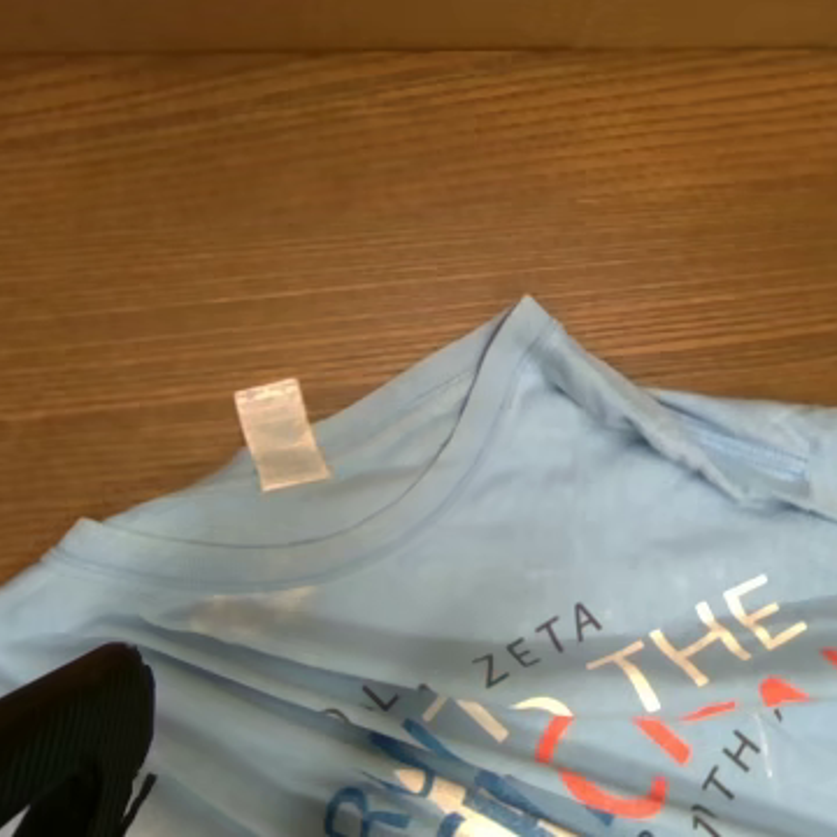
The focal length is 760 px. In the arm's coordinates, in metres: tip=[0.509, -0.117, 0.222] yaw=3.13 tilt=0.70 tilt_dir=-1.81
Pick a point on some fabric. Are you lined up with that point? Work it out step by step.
Fabric: at (540, 631)
Going straight down, the gripper lands at: (405, 621)
Offset right in the picture ≈ 0.057 m
Offset up in the picture ≈ -0.004 m
Picture right, in the arm's axes = (cos(yaw), sin(yaw)) = (cos(3.13), sin(3.13)) = (-1.000, 0.012)
Picture up, in the arm's axes = (-sin(yaw), cos(yaw)) = (-0.012, -1.000)
Move = offset right × picture right + offset up × picture up = 0.057 × (-1.000, 0.012) + (-0.004) × (-0.012, -1.000) = (-0.057, 0.005) m
New position = tip + move = (0.509, -0.117) + (-0.057, 0.005) = (0.452, -0.112) m
Distance to move = √((-0.057)² + 0.005²) = 0.057 m
Lined up (within 0.02 m)? 0.057 ≥ 0.02, so no
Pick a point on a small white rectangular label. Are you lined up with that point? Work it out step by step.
Small white rectangular label: at (270, 405)
Going straight down, the gripper lands at: (405, 621)
Offset right in the picture ≈ -0.060 m
Offset up in the picture ≈ 0.088 m
Picture right, in the arm's axes = (cos(yaw), sin(yaw)) = (cos(3.13), sin(3.13)) = (-1.000, 0.012)
Picture up, in the arm's axes = (-sin(yaw), cos(yaw)) = (-0.012, -1.000)
Move = offset right × picture right + offset up × picture up = -0.060 × (-1.000, 0.012) + 0.088 × (-0.012, -1.000) = (0.059, -0.089) m
New position = tip + move = (0.509, -0.117) + (0.059, -0.089) = (0.568, -0.206) m
Distance to move = √(0.059² + (-0.089)²) = 0.107 m
Lined up (within 0.02 m)? 0.107 ≥ 0.02, so no
